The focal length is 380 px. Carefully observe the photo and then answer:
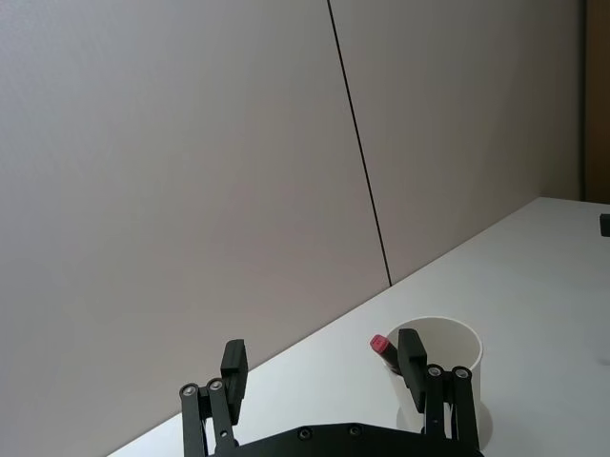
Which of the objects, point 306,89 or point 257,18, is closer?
point 257,18

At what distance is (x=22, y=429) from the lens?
39.7cm

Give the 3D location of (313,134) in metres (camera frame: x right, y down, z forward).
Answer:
(0.009, -0.121, 0.513)

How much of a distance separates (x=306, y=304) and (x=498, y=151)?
457mm

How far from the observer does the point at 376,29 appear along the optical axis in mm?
523

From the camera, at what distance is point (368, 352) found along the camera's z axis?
500 mm

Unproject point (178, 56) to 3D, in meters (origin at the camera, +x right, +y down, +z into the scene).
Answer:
(-0.141, -0.184, 0.412)

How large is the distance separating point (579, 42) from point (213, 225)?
0.755 metres

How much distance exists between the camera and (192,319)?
0.475m

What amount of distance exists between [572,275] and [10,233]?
2.296 ft

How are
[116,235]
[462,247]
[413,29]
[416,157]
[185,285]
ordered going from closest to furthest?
1. [116,235]
2. [185,285]
3. [413,29]
4. [416,157]
5. [462,247]

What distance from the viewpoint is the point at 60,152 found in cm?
37.4

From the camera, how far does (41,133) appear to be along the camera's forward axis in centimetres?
36.3

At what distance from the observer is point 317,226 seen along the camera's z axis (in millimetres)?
543

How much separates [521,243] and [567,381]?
0.310 meters

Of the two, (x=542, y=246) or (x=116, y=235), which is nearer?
(x=116, y=235)

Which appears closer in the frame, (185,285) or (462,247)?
(185,285)

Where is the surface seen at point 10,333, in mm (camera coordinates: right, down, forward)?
(-300, 112, 377)

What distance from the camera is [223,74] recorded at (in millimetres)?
440

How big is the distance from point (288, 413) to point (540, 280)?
1.327 ft

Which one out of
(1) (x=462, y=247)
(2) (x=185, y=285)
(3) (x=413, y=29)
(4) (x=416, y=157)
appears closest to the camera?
(2) (x=185, y=285)

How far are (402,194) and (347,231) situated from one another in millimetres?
117

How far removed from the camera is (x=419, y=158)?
609 millimetres
